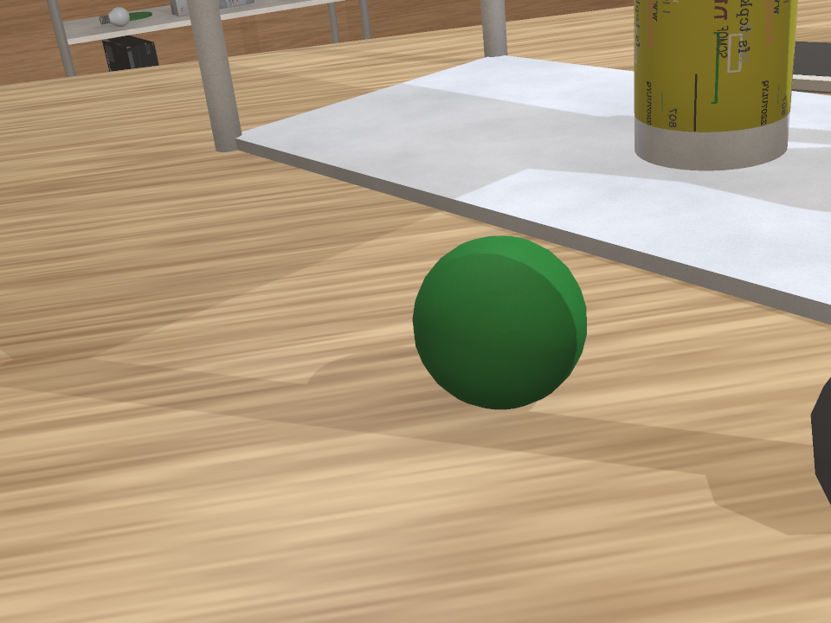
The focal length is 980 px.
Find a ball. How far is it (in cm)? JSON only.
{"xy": [499, 322], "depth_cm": 22.1}
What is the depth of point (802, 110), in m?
0.427
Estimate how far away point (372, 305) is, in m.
0.308
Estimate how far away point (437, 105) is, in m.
0.497
